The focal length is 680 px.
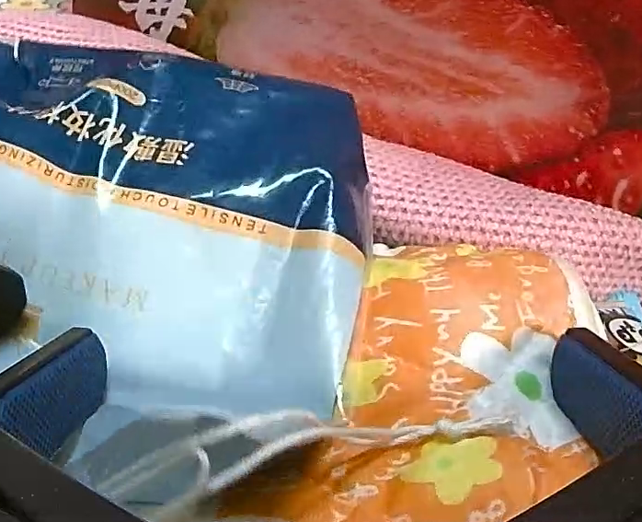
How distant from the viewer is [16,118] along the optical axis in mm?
160

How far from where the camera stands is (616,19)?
0.20m

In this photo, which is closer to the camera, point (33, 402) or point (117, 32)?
point (33, 402)

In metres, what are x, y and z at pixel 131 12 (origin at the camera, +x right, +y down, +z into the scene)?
(-0.087, -0.111, 0.289)

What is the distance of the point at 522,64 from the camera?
0.722ft

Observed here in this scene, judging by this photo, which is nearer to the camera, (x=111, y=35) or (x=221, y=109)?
(x=221, y=109)

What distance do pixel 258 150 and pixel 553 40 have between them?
11.5 cm

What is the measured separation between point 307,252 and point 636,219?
132 mm

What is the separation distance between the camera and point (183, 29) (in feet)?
0.92

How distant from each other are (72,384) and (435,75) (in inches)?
6.90

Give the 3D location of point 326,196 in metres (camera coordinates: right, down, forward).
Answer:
(0.001, -0.014, 0.152)

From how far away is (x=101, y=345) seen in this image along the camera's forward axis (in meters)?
0.12

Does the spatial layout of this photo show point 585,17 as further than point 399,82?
No

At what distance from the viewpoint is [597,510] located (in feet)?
0.21

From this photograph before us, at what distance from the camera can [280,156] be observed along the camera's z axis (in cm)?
15.8

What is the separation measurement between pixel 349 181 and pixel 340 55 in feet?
0.37

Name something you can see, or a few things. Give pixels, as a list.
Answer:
- orange pouch (453, 365)

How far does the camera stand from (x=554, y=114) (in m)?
0.22
